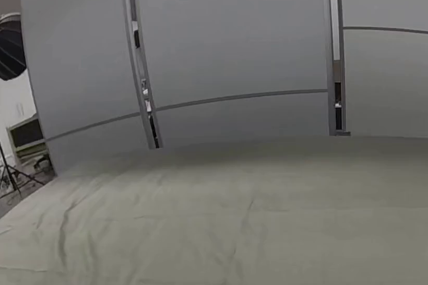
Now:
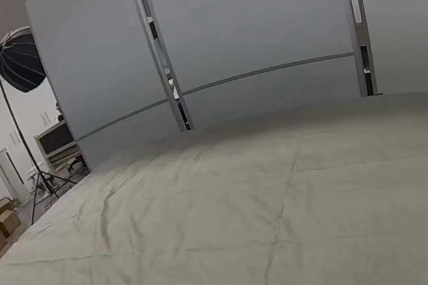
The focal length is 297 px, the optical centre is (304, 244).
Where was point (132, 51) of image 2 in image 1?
[113, 59]
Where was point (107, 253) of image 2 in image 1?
[62, 271]
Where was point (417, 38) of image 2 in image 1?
[391, 81]
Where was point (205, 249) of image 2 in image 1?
[157, 282]
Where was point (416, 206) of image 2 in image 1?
[364, 259]
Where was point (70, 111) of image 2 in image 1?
[44, 108]
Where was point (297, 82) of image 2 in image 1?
[269, 112]
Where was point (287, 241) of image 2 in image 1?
[235, 284]
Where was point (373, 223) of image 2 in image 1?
[320, 273]
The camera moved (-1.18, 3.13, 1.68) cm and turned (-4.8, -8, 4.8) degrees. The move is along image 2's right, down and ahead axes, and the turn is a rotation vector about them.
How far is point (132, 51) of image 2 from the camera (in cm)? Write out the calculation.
In image 1: (113, 59)
Lens distortion: too large to triangulate
Depth ≈ 124.7 cm
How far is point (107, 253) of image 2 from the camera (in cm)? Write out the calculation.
In image 1: (62, 271)
Lens distortion: too large to triangulate
Depth ≈ 51.4 cm
